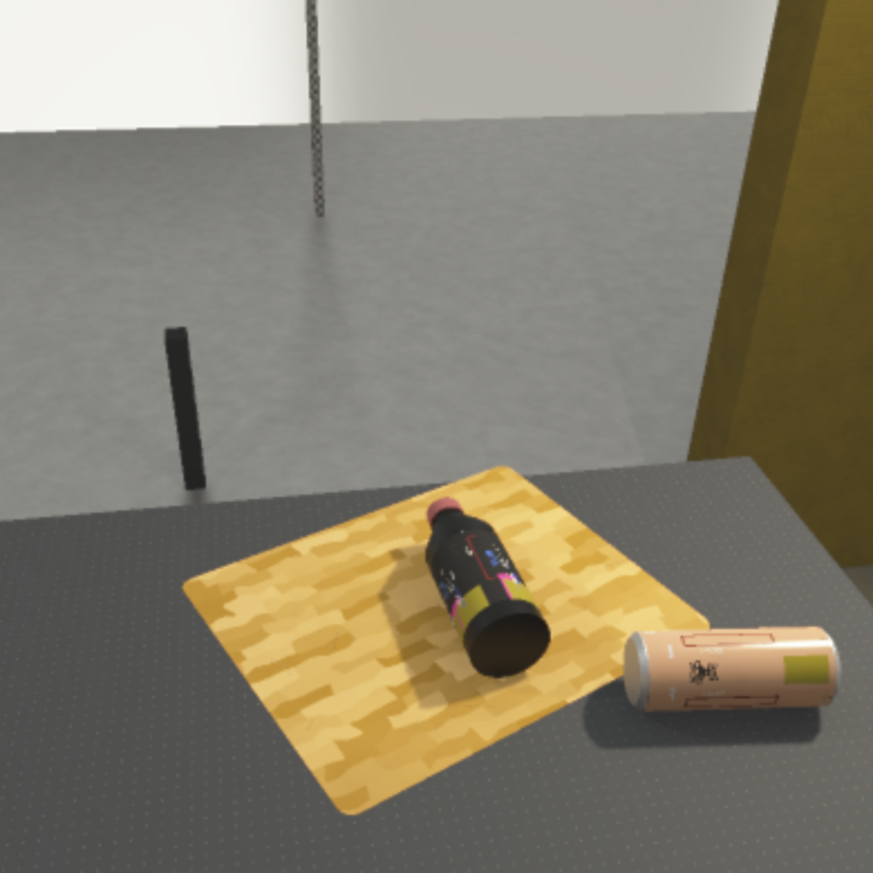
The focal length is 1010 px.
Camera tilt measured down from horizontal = 32°
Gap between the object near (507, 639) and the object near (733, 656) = 0.05 metres
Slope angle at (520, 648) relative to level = 90°
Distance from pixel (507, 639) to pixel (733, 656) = 0.15 metres
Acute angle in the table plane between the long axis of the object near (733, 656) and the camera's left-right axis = 4°
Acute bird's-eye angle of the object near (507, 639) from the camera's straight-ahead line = 17°
